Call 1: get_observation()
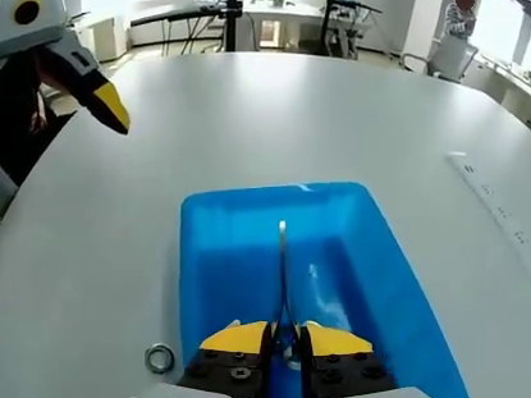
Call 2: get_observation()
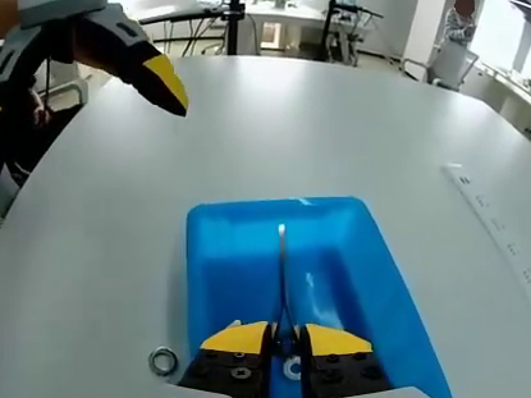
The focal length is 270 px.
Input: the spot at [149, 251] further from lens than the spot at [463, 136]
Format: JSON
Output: {"result": false}
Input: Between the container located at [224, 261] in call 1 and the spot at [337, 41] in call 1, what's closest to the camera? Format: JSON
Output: {"result": "container located at [224, 261] in call 1"}
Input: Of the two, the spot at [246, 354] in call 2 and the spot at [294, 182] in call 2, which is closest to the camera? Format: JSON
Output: {"result": "spot at [246, 354] in call 2"}
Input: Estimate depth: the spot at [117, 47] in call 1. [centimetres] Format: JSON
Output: {"result_cm": 316.8}
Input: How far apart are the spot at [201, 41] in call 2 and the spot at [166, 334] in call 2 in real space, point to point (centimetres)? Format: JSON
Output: {"result_cm": 433.5}
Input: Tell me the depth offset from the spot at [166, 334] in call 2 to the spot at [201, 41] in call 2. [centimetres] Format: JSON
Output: {"result_cm": 341.7}
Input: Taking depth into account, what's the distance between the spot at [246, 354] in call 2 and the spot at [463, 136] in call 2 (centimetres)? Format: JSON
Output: {"result_cm": 56.1}
